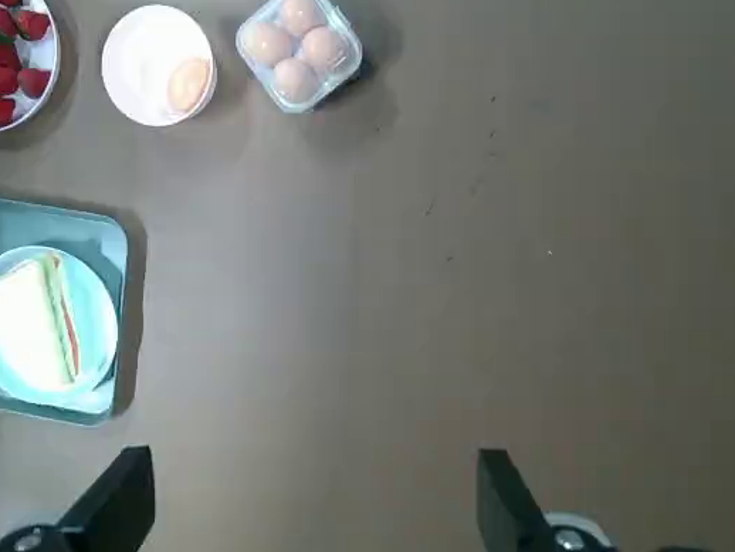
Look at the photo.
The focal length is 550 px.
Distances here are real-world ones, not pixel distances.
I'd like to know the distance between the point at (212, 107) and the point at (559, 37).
~36.6 cm
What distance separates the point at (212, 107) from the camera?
~58.4 cm
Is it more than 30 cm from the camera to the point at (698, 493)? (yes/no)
Yes
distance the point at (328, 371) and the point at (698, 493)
~41.6 cm
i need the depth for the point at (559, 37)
~54.7 cm
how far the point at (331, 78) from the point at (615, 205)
~31.4 cm
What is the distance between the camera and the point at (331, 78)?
~53.4 cm
